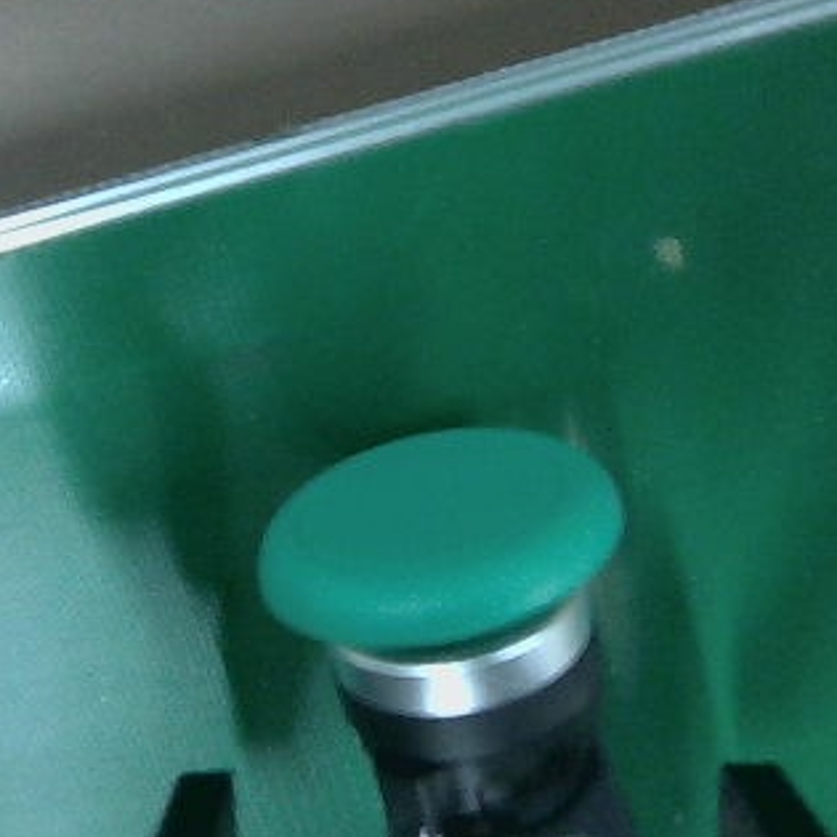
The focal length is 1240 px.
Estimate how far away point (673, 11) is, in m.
0.20
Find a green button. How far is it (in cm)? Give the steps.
Location: (439, 538)
Edges: (260, 589), (614, 494)
Apparent span = sqrt((614 - 260)^2 + (589 - 494)^2) = 367 px
Physical span ≈ 4.4 cm
Depth = focal length * physical span / apparent span = 1240 * 4.4 / 367 = 14.9 cm
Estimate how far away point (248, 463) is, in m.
0.15
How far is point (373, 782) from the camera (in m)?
0.17
